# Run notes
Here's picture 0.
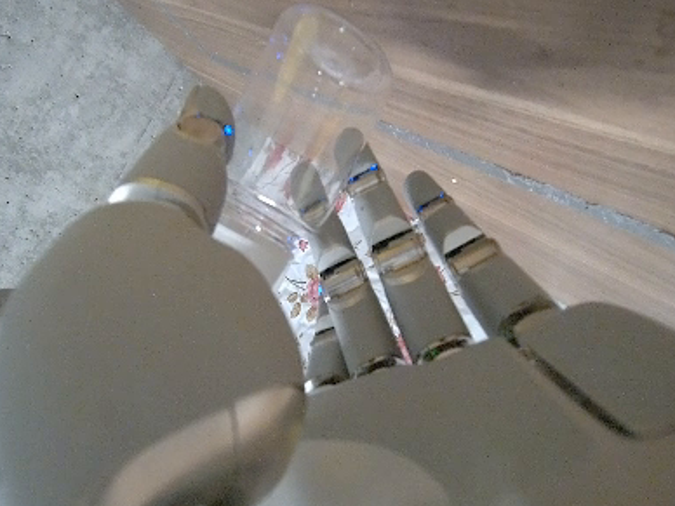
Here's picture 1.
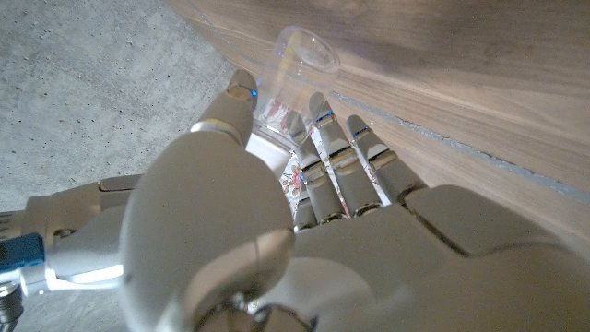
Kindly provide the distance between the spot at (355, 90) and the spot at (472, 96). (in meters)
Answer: About 0.133 m
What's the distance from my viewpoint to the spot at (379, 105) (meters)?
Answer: About 0.254 m
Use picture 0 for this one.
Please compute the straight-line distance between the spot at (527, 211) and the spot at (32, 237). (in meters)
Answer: About 0.755 m
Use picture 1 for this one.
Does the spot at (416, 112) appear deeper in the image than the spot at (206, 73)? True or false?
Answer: False
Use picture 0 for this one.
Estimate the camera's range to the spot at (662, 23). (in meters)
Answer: About 0.124 m
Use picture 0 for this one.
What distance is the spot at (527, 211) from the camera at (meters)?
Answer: About 0.298 m
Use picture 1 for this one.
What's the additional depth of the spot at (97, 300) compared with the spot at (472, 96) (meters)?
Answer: About 0.678 m
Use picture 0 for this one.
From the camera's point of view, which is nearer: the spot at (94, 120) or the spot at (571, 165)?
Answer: The spot at (571, 165)
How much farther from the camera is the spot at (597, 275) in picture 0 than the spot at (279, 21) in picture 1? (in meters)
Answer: 0.091 m
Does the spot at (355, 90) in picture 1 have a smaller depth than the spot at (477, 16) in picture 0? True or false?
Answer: False
